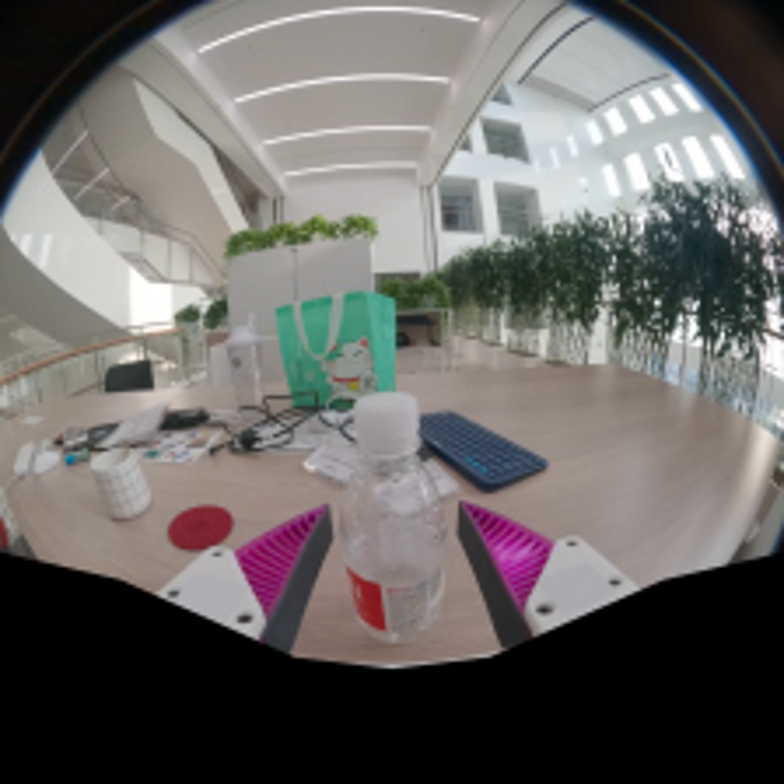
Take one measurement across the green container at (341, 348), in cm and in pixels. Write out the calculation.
Real size ≈ 21.2 cm
Edges: (331, 299), (351, 395)
Size in pixels = sqrt((351 - 331)^2 + (395 - 299)^2) = 98 px
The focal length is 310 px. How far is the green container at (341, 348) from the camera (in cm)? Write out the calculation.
Depth = focal length * real size / size in pixels = 310 * 21.2 / 98 = 67.1 cm
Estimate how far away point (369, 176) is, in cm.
608.2
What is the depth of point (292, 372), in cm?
68.3
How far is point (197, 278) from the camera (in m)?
4.81
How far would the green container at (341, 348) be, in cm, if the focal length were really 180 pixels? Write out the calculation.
Depth = focal length * real size / size in pixels = 180 * 21.2 / 98 = 38.9 cm
